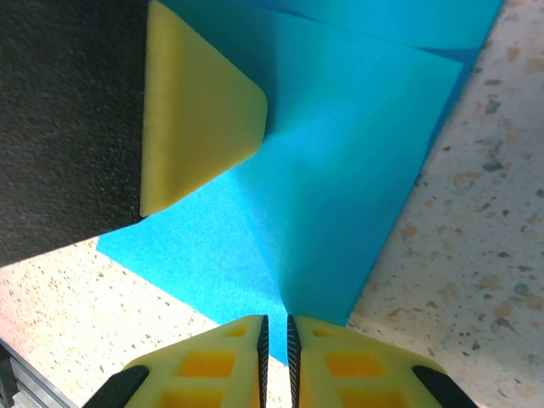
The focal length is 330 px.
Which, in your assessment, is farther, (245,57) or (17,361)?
(17,361)

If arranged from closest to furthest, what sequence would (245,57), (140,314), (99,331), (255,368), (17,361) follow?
(255,368), (245,57), (140,314), (99,331), (17,361)

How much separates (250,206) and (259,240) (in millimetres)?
11

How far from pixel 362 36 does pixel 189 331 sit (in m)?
0.123

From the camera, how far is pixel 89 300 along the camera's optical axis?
17.5 centimetres

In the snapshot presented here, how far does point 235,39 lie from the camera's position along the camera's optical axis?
8.7 centimetres

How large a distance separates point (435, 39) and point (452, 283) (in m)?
0.054

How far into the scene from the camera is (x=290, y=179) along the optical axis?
0.091 meters

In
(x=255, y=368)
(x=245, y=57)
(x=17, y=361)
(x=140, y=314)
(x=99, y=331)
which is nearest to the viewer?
(x=255, y=368)

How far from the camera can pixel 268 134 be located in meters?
0.090

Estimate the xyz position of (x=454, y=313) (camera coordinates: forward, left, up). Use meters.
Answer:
(0.080, -0.044, -0.026)

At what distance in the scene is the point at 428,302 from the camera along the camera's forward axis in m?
0.082

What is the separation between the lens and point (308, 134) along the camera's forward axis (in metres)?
0.084

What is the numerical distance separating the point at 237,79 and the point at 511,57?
0.052m

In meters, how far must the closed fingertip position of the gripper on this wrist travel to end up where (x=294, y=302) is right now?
0.013

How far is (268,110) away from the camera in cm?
8.8

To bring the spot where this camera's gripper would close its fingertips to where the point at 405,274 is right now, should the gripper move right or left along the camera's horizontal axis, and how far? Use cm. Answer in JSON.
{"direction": "right", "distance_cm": 3.2}

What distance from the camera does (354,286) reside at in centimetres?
9.1

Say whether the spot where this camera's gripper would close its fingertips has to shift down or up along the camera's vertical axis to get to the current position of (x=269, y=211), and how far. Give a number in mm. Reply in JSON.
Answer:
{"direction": "up", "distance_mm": 33}

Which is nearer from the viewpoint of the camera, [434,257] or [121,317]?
[434,257]

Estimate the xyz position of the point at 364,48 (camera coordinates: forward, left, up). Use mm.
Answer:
(72, -20, 35)

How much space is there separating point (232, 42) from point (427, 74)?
1.95 inches

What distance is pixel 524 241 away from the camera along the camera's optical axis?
2.68 inches

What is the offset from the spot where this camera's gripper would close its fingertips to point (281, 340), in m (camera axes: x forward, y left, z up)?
(0.018, -0.001, -0.010)

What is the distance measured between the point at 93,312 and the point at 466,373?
0.572 ft

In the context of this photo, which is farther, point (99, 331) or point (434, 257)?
point (99, 331)

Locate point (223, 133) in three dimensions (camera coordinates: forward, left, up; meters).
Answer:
(0.070, 0.010, 0.016)
